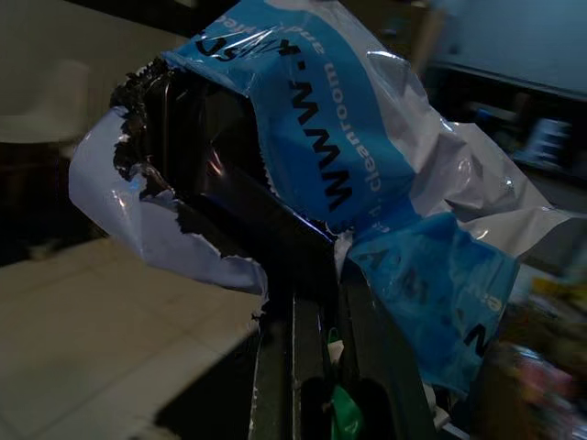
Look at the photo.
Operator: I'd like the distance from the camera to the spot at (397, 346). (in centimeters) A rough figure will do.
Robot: Approx. 7 centimeters
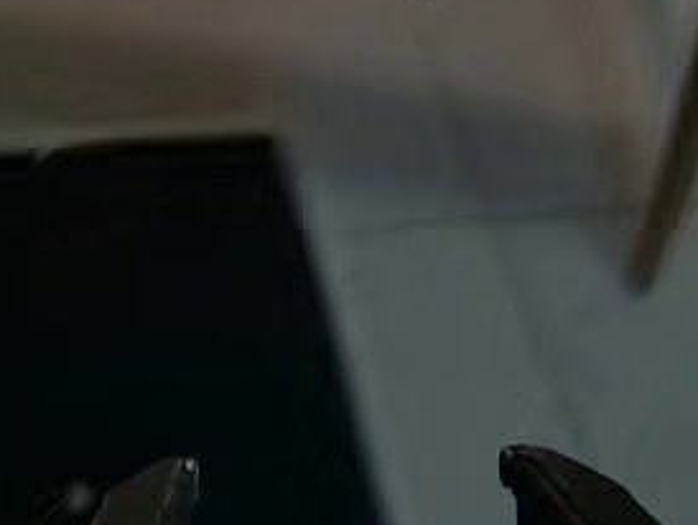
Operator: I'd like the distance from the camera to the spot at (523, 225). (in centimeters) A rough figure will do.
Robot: Approx. 102 centimeters
